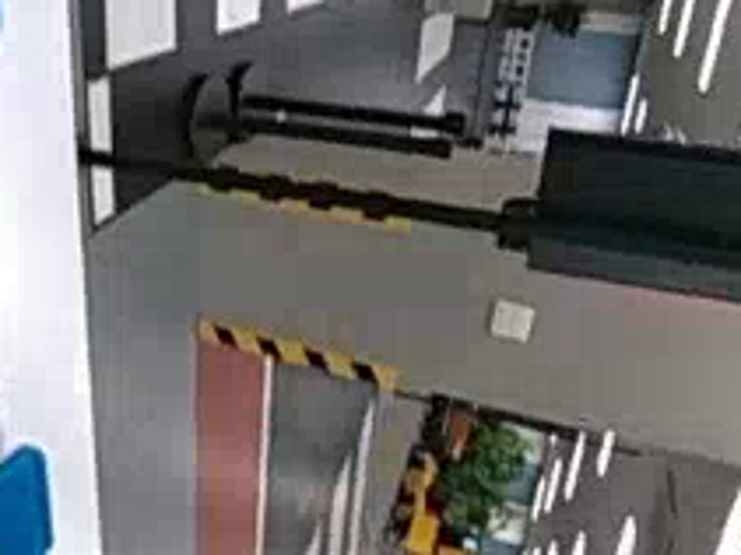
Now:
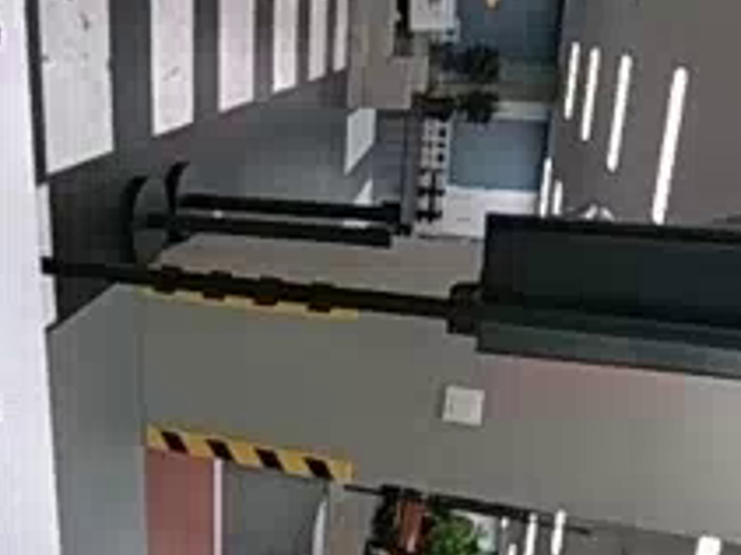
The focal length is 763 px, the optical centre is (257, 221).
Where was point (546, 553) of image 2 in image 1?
[591, 470]
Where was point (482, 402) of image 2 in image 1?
[532, 318]
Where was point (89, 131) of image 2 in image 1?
[151, 27]
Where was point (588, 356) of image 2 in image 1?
[642, 280]
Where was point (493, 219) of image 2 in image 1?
[556, 135]
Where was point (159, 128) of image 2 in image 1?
[224, 26]
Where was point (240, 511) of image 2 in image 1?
[289, 407]
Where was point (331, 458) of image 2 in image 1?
[377, 363]
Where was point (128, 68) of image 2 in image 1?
out of view
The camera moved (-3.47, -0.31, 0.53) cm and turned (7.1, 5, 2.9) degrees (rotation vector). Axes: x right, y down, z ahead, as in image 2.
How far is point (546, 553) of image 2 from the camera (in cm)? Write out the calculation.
Same point in image 1: (591, 470)
Lens distortion: small
Without the rotation = (591, 470) rotated by (-7.1, -5, -2.9) degrees = (543, 552)
Disparity in x = 543 − 546 = -3 px, too small to triangulate
Estimated depth ≈ 883.5 cm
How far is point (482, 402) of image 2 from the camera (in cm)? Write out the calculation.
Same point in image 1: (532, 318)
Lens distortion: small
Without the rotation = (532, 318) rotated by (-7.1, -5, -2.9) degrees = (471, 400)
Disparity in x = 471 − 482 = -11 px
Pixels from centre = 471 − 257 = 214 px
Depth = (focal length × move right − pixels from centre × move ahead) / disparity = (763 × (-3.47) − 214 × 0.53) / (-11) = (-2647.61 − 113.42) / (-11) = -2761.03 / (-11) = 251.0 cm
